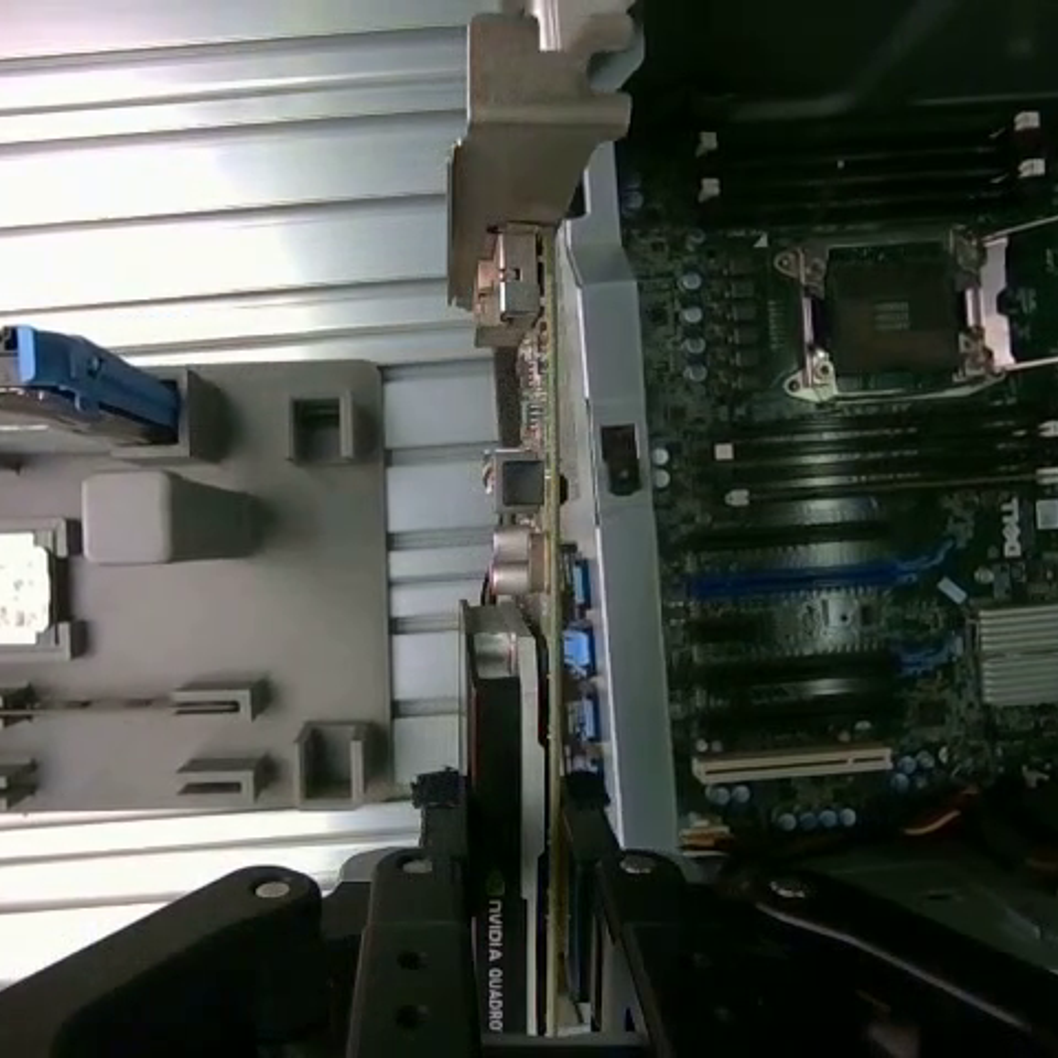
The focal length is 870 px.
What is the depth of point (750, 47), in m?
0.333
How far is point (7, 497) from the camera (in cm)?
40.6
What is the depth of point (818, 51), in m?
0.341
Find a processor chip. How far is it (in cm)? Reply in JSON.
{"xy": [891, 307], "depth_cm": 39.1}
